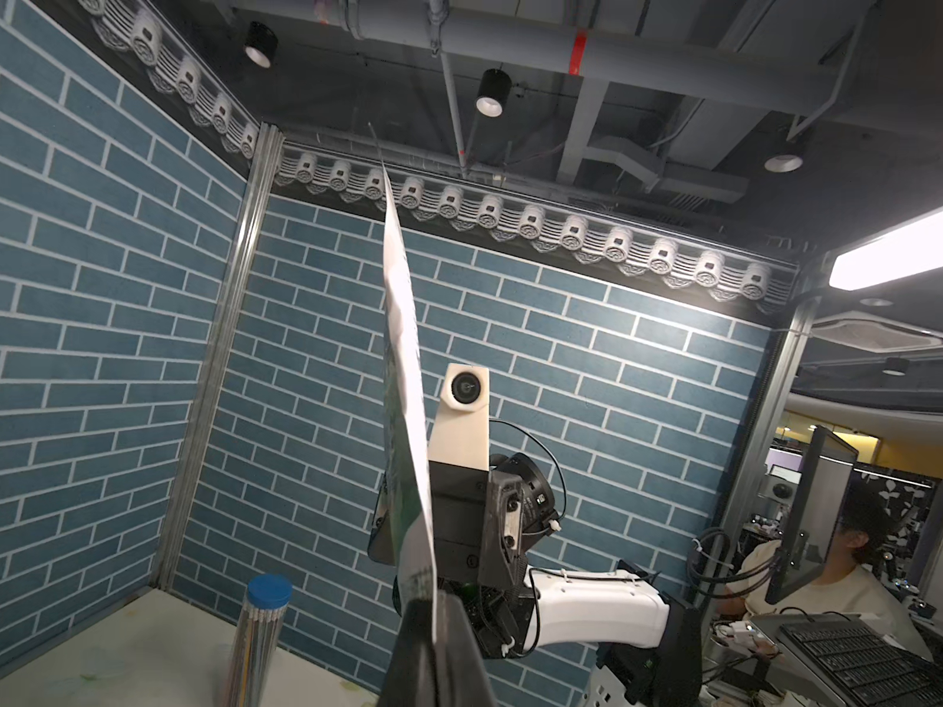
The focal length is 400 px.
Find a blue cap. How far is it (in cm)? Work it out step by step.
Position in the image: (270, 590)
Endpoints: (247, 592), (291, 592)
Size in pixels = 291 - 247 = 44 px
Actual size ≈ 6.5 cm
Distance = focal length · actual size / size in pixels = 400 · 6.5 / 44 = 59.1 cm
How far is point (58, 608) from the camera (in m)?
0.683
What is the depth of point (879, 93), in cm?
154.7
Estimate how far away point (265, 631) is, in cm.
60.4
